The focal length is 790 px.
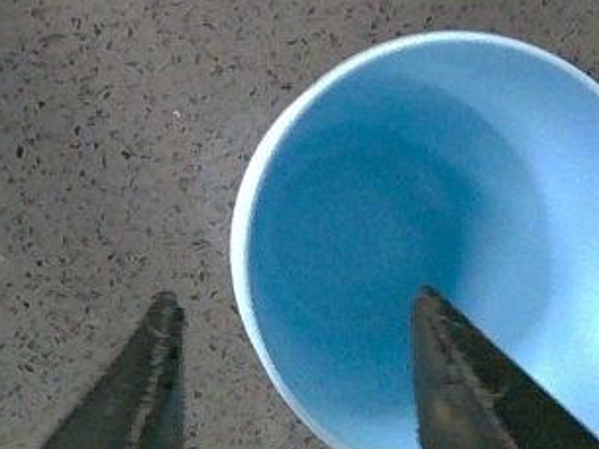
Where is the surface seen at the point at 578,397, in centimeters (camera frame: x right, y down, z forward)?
(5.1, 3.1, 15.3)

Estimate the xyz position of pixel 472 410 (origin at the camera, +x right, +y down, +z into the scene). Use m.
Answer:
(0.017, 0.019, 0.083)

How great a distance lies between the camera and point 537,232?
17.3 centimetres

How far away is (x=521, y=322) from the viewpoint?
0.174 metres

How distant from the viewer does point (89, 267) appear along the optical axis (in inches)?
8.37

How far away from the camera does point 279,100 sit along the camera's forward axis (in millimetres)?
219

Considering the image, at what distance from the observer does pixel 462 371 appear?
8.5 centimetres

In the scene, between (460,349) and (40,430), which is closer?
(460,349)

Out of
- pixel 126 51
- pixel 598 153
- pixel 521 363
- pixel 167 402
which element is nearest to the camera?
pixel 167 402

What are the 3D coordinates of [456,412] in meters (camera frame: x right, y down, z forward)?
(0.017, 0.020, 0.088)

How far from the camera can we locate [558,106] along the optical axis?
0.475 feet

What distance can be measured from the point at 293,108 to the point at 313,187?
0.084m

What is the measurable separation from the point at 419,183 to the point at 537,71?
84 millimetres

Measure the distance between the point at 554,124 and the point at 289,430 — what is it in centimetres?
12.1

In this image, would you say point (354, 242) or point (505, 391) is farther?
point (354, 242)

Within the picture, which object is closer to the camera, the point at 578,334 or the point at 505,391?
the point at 505,391

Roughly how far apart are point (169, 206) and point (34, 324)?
0.049m

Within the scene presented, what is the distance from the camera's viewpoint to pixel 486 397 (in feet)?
0.267

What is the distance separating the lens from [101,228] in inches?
8.36

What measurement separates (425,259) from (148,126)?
85mm

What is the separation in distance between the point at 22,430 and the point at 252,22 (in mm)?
129

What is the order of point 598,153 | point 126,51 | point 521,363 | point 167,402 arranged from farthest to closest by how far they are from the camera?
point 126,51 > point 521,363 > point 598,153 > point 167,402

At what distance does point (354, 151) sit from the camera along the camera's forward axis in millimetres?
218
